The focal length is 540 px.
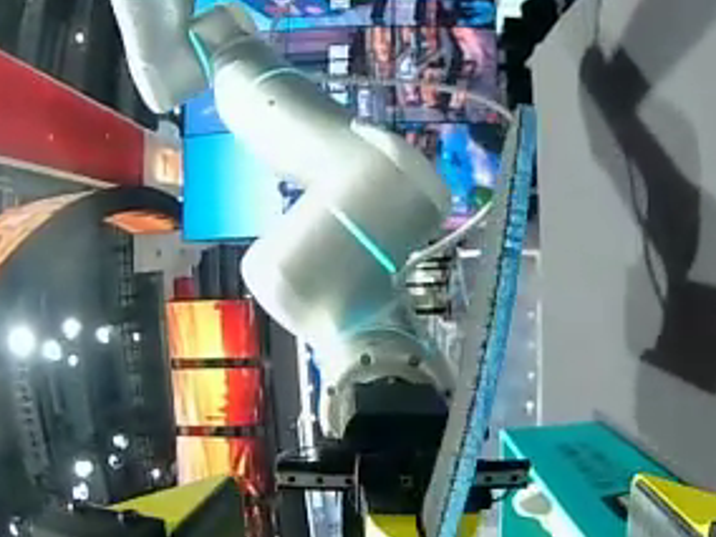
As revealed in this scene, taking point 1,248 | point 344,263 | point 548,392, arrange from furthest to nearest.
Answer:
point 1,248 > point 548,392 > point 344,263

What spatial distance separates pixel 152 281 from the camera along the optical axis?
23.614 feet

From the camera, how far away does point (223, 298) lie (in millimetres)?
7221

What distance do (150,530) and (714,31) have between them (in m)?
0.51

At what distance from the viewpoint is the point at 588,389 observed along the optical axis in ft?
2.27

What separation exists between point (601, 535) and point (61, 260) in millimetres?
6225

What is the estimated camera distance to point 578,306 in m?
0.73

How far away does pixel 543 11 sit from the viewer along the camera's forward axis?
2813mm

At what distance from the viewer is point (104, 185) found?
5.54m

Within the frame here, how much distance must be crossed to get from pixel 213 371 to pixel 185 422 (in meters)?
0.84

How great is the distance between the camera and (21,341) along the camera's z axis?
4780 millimetres

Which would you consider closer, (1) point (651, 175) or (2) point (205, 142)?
(1) point (651, 175)

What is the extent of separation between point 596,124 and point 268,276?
491 millimetres

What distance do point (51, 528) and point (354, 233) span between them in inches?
13.53

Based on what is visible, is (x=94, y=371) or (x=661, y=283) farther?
(x=94, y=371)

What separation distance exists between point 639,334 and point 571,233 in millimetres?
256

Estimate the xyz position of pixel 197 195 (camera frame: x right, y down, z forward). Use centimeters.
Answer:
(-70.7, -31.8, 225.6)

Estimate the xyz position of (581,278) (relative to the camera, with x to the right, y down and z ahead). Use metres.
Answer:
(0.319, 0.013, 0.720)

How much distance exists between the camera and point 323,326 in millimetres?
399

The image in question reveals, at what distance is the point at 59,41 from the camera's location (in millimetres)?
5011

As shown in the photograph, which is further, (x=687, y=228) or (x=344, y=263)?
(x=687, y=228)

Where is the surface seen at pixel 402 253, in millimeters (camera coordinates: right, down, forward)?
(33, -12, 405)

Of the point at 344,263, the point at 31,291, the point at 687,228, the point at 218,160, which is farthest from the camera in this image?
the point at 31,291
